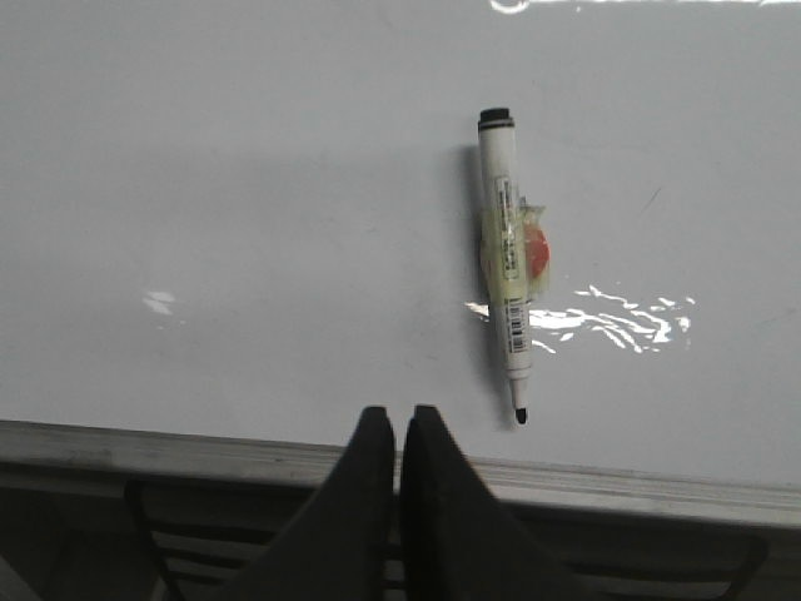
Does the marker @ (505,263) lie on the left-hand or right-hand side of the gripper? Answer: right
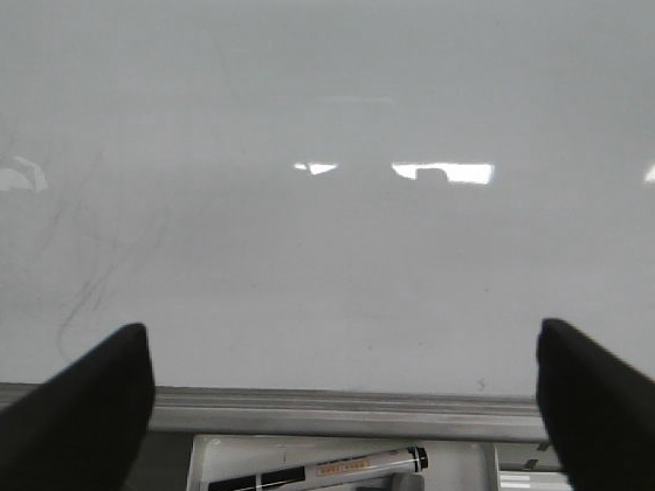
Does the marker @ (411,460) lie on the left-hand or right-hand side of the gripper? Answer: right
